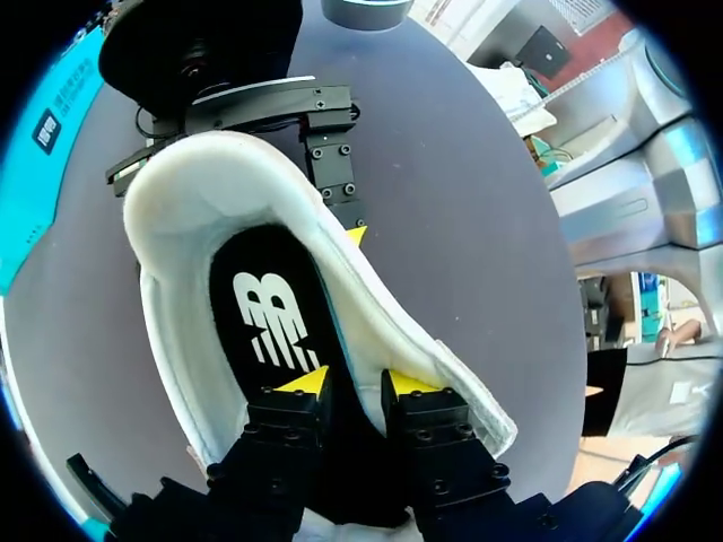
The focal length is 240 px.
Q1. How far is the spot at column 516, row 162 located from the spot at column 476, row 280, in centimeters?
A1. 20.2 cm.

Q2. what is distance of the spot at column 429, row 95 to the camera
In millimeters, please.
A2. 221 mm.

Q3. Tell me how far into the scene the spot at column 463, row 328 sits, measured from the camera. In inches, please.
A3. 7.1 in.

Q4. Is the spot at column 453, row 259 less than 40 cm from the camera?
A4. Yes.

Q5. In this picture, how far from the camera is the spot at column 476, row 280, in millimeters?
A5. 191 mm.

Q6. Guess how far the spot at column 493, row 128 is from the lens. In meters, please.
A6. 0.245 m.

